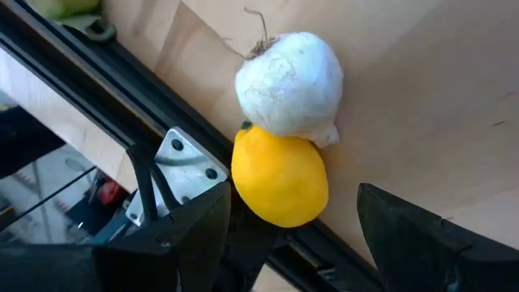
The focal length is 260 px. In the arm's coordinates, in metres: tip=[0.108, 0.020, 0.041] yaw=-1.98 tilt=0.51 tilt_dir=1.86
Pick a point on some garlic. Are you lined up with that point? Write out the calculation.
Garlic: at (289, 83)
Where the gripper would land: (303, 156)
Gap right in the image ≈ -0.008 m
Gap up in the image ≈ 0.040 m
Image right, in the arm's axes = (cos(yaw), sin(yaw)) = (cos(-1.98), sin(-1.98)) = (-0.398, -0.917)
Image up, in the arm's axes = (-sin(yaw), cos(yaw)) = (0.917, -0.398)
Move = gap right * image right + gap up * image up = -0.008 * (-0.398, -0.917) + 0.040 * (0.917, -0.398) = (0.040, -0.009) m
Goal = tip + move = (0.108, 0.020) + (0.040, -0.009) = (0.148, 0.011) m
Distance to move = sqrt(0.040^2 + (-0.009)^2) = 0.041 m
Lined up (within 0.02 m)? 0.041 >= 0.02, so no
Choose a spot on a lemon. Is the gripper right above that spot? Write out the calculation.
Lemon: at (279, 178)
Where the gripper would land: (303, 156)
Gap right in the image ≈ -0.009 m
Gap up in the image ≈ -0.007 m
Image right, in the arm's axes = (cos(yaw), sin(yaw)) = (cos(-1.98), sin(-1.98)) = (-0.398, -0.917)
Image up, in the arm's axes = (-sin(yaw), cos(yaw)) = (0.917, -0.398)
Move = gap right * image right + gap up * image up = -0.009 * (-0.398, -0.917) + (-0.007) * (0.917, -0.398) = (-0.003, 0.011) m
Goal = tip + move = (0.108, 0.020) + (-0.003, 0.011) = (0.105, 0.031) m
Distance to move = sqrt((-0.003)^2 + 0.011^2) = 0.011 m
Lined up (within 0.02 m)? 0.011 < 0.02, so yes
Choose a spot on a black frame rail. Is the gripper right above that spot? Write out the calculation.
Black frame rail: at (122, 105)
Where the gripper would land: (303, 156)
Gap right in the image ≈ -0.147 m
Gap up in the image ≈ -0.014 m, ignoring height (the point only appears above the landing spot because of the viewpoint)
Image right, in the arm's axes = (cos(yaw), sin(yaw)) = (cos(-1.98), sin(-1.98)) = (-0.398, -0.917)
Image up, in the arm's axes = (-sin(yaw), cos(yaw)) = (0.917, -0.398)
Move = gap right * image right + gap up * image up = -0.147 * (-0.398, -0.917) + (-0.014) * (0.917, -0.398) = (0.046, 0.140) m
Goal = tip + move = (0.108, 0.020) + (0.046, 0.140) = (0.154, 0.160) m
Distance to move = sqrt(0.046^2 + 0.140^2) = 0.147 m
Lined up (within 0.02 m)? 0.147 >= 0.02, so no
